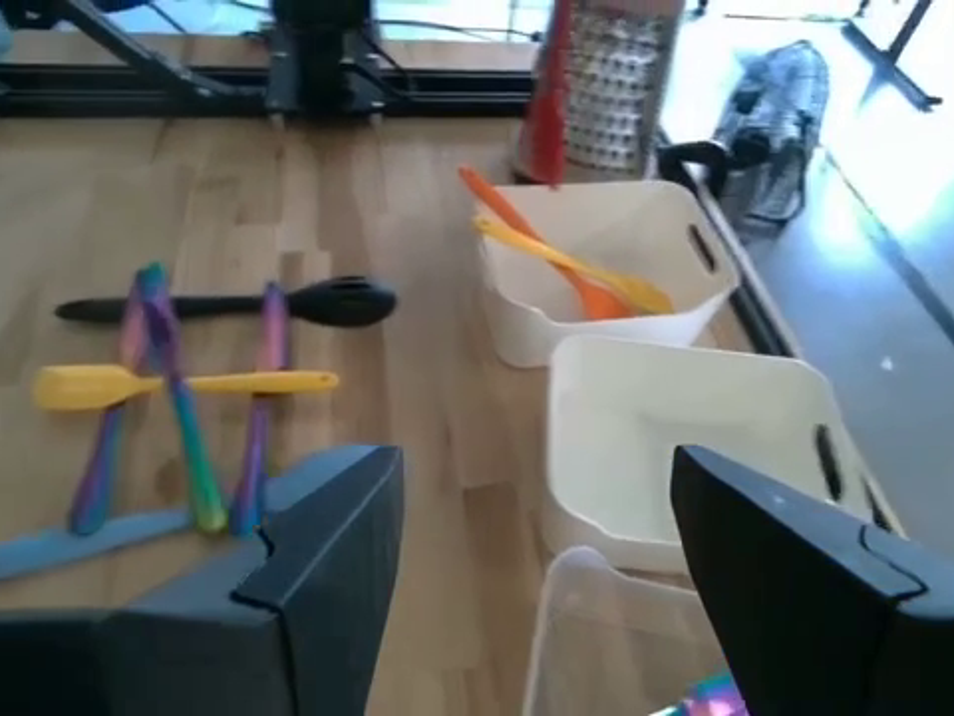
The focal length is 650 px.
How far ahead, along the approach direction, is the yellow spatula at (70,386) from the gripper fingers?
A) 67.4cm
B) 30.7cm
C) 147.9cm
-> B
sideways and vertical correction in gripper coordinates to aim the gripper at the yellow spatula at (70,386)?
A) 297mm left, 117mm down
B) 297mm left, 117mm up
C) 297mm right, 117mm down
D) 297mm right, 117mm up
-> A
